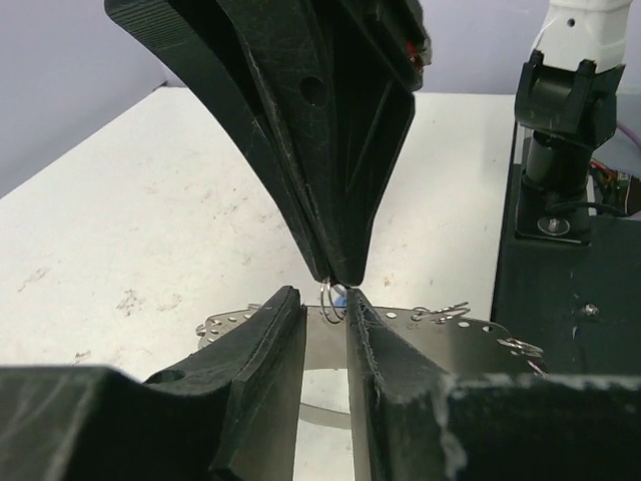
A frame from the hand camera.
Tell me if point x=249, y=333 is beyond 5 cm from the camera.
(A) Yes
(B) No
A
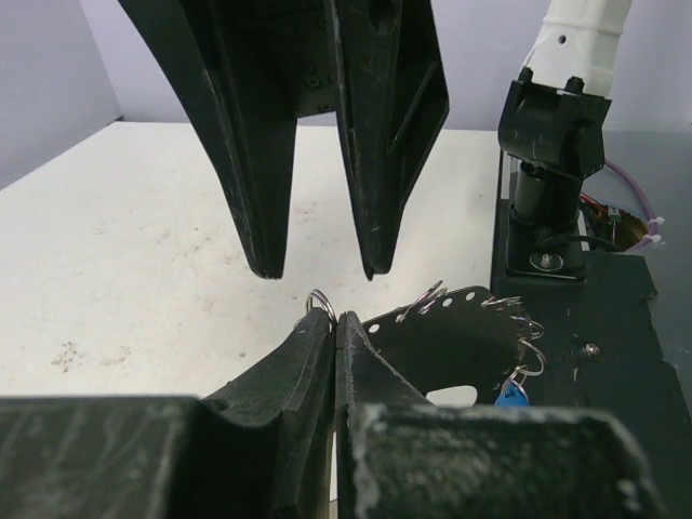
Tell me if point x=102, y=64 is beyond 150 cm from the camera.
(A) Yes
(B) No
B
